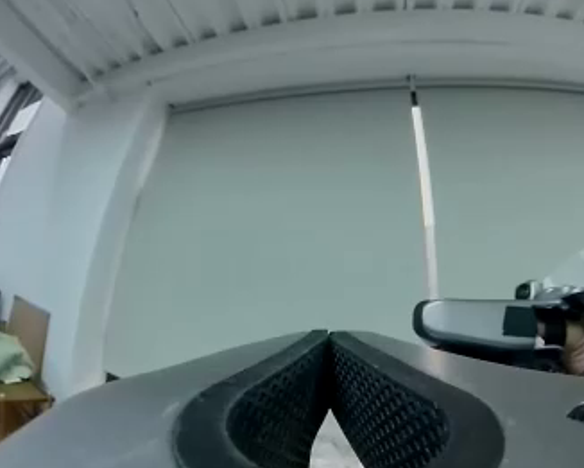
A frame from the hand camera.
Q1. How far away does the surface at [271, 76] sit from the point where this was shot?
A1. It's 1.469 metres away.

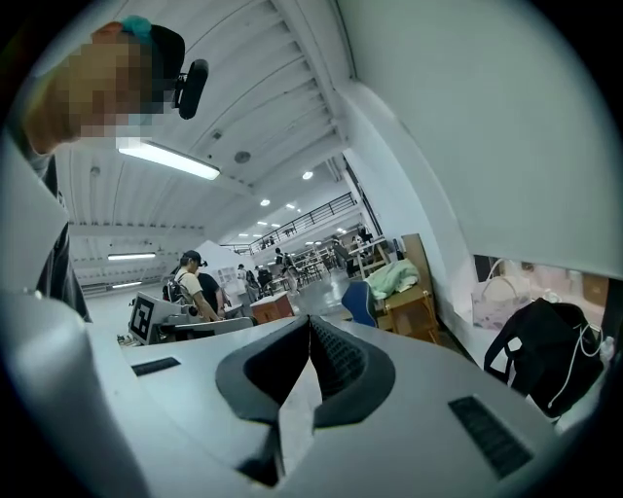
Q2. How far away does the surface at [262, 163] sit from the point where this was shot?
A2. It's 2.095 metres away.

